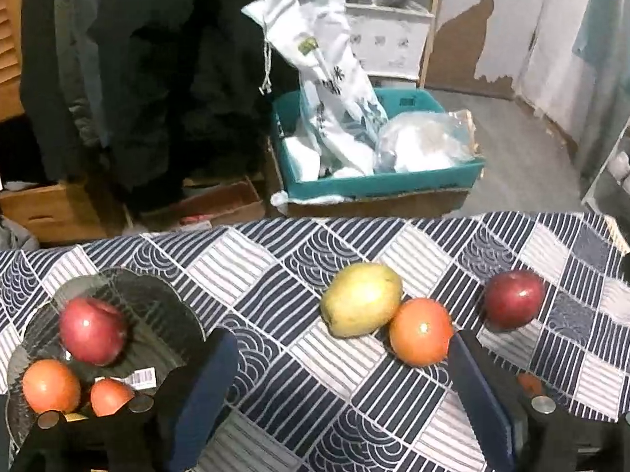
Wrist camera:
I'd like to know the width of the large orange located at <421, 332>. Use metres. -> 0.06
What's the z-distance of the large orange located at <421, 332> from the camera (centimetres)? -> 30
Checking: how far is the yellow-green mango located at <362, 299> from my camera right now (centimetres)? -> 31
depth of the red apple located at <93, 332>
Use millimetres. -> 251
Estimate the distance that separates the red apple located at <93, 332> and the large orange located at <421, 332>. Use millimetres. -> 300
